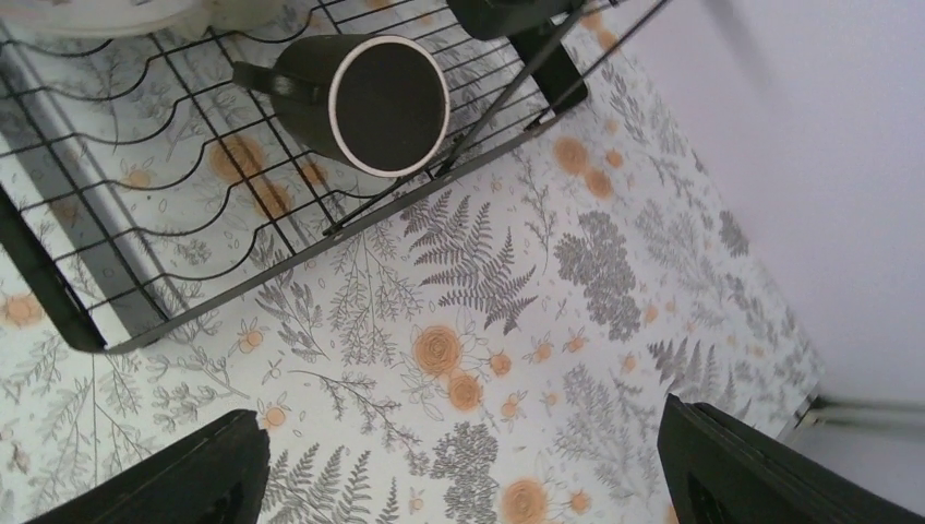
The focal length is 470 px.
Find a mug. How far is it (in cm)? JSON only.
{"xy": [355, 86], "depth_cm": 26.4}
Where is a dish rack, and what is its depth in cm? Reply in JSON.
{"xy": [145, 234], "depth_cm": 32.4}
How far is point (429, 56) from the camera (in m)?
0.283
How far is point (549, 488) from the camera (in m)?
0.395
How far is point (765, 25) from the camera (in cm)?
42.1
